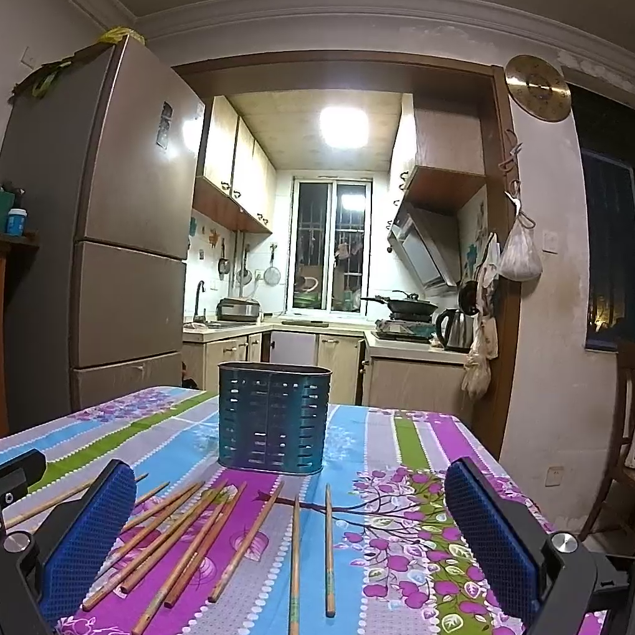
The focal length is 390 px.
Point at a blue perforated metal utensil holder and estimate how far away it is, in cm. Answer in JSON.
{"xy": [273, 407], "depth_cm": 49.6}
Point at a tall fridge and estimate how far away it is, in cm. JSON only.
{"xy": [103, 153], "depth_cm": 89.2}
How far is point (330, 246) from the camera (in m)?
3.70
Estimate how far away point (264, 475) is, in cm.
49.7
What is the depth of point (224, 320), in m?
3.29
